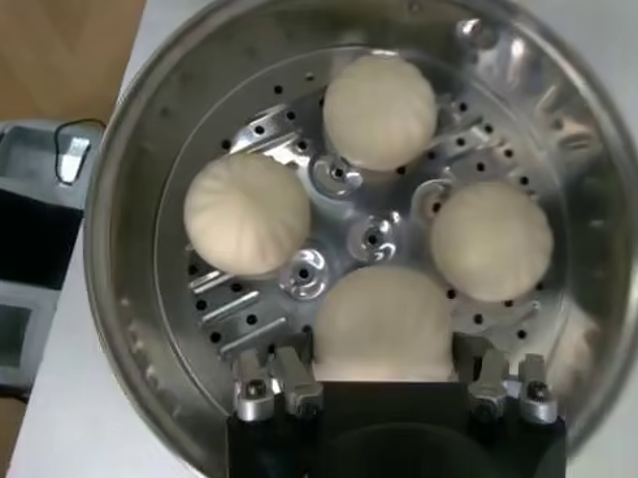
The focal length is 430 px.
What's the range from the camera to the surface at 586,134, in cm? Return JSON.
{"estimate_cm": 23.6}
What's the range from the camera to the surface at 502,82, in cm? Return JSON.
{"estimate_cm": 27.8}
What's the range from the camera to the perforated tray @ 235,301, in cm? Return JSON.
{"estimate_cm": 28.3}
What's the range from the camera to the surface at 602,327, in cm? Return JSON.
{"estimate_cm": 21.6}
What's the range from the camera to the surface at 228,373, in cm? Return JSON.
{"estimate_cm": 27.4}
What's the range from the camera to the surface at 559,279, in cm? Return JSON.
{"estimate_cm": 26.5}
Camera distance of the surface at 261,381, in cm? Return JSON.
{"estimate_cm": 15.5}
